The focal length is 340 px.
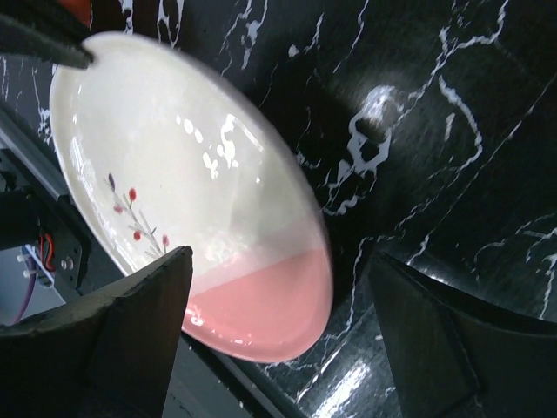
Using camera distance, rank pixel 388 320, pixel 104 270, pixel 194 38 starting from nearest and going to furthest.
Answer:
pixel 388 320 < pixel 194 38 < pixel 104 270

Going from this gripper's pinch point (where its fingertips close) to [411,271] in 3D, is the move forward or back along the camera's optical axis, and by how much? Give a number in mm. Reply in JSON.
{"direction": "back", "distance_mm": 35}

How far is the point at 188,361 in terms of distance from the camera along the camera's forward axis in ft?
0.951

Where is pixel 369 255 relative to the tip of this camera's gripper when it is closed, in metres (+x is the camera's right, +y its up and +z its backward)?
(0.049, -0.004, -0.034)

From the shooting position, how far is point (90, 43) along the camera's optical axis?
0.157 meters

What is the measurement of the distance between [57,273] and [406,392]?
1.384 feet

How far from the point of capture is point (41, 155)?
0.385 m

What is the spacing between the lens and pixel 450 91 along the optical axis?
14.7 cm

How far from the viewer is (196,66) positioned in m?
0.131

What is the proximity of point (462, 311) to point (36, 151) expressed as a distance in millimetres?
456

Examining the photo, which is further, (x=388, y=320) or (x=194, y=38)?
(x=194, y=38)

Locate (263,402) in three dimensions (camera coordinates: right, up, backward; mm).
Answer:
(-14, -145, -259)

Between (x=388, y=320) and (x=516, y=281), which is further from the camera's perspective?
(x=516, y=281)

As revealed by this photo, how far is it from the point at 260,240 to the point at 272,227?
0.045 feet

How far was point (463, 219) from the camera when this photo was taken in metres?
0.154

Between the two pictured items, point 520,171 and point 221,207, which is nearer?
point 520,171

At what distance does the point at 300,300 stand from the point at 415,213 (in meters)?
0.073

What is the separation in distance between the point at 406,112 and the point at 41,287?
49.1 centimetres

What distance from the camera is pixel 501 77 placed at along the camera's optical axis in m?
0.137

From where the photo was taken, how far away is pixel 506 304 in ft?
0.494

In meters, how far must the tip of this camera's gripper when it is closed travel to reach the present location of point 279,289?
0.044

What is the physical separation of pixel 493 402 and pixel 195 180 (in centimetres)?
15.3

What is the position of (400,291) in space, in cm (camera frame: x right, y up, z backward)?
(3.8, -2.5, -11.0)

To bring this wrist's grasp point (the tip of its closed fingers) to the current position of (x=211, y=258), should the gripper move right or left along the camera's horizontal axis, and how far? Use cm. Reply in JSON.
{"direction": "left", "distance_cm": 4.1}

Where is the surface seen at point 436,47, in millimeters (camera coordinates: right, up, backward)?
(67, 72, -147)

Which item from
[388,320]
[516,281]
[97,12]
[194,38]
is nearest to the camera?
[388,320]

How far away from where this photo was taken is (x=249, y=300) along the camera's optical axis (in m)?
0.208
